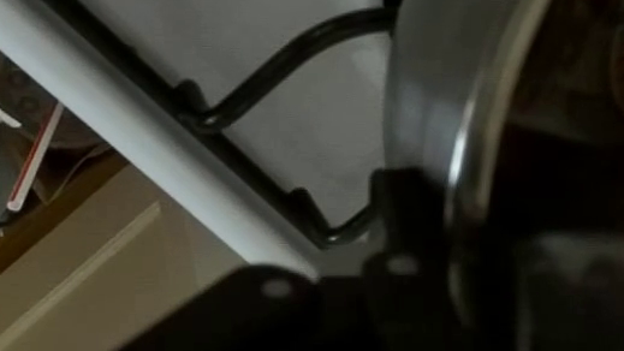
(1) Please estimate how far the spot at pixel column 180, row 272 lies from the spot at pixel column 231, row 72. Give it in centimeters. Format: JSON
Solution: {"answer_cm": 74.8}
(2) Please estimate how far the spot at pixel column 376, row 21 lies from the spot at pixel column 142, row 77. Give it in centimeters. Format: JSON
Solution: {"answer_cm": 7.1}
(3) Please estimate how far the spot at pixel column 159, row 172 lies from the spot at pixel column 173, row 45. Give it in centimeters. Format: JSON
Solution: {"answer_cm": 4.0}
